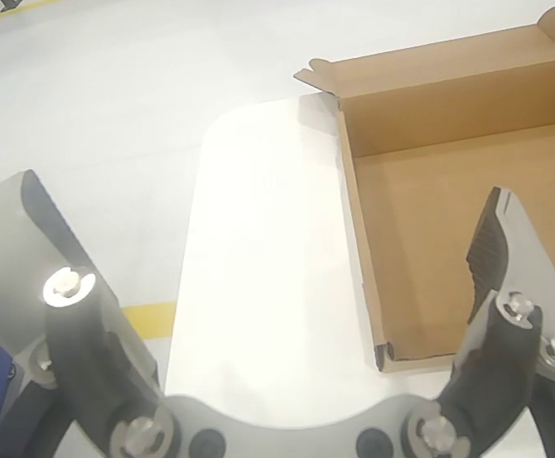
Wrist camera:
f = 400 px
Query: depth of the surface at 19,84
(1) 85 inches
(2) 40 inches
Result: 1
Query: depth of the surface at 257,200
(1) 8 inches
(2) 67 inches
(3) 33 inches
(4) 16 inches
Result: 4
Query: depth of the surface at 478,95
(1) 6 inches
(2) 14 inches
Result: 2
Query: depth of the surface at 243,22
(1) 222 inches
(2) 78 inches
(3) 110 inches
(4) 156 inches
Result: 2
